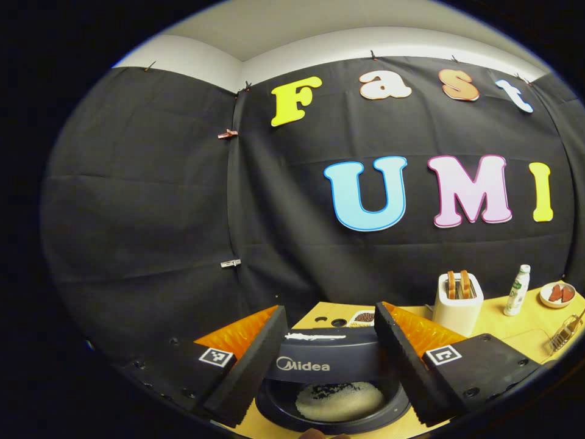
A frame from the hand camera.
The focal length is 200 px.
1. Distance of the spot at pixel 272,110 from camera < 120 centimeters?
yes
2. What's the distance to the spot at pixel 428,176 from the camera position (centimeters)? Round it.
The spot at pixel 428,176 sits about 59 centimeters away.
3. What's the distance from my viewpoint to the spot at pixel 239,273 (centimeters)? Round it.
I'd estimate 96 centimeters.
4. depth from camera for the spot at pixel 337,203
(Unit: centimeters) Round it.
76 centimeters from the camera.
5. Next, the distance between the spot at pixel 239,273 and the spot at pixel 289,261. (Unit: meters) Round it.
The distance is about 0.29 meters.
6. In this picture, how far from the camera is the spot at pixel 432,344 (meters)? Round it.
Approximately 0.06 meters.
